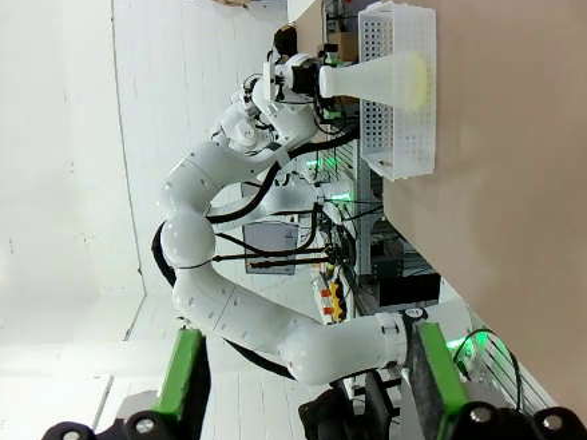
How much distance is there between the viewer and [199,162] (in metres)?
0.953

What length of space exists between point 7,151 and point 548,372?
16.560 feet

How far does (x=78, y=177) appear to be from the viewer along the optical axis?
4510mm

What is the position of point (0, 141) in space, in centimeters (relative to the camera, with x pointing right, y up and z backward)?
(-296.7, 79.7, -424.2)

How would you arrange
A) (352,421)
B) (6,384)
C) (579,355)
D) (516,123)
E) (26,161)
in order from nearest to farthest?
(579,355)
(516,123)
(352,421)
(6,384)
(26,161)

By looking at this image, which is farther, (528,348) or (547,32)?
(528,348)

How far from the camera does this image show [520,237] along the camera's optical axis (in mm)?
524

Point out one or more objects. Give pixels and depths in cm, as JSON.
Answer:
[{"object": "basket", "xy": [401, 91], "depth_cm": 72.2}]

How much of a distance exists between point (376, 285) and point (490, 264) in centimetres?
197.3

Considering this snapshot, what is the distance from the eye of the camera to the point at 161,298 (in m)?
5.113

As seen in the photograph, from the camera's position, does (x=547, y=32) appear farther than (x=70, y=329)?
No

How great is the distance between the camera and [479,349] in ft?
2.956

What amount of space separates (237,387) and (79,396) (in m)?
1.396

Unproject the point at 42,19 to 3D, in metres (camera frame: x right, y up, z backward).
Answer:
(-2.435, 1.942, -3.972)

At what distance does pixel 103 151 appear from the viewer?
4.481 m

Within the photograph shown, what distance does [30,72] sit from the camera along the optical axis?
4106 mm

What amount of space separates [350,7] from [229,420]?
357.0 cm

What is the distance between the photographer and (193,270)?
90.8 cm
